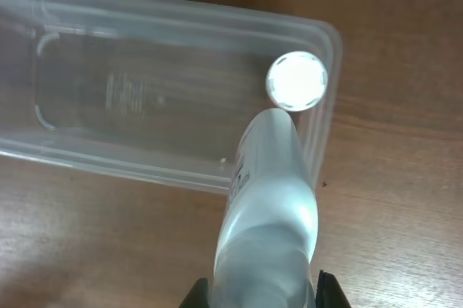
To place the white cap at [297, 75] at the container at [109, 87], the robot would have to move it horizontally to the left in the image.
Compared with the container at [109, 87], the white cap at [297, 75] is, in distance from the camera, closer.
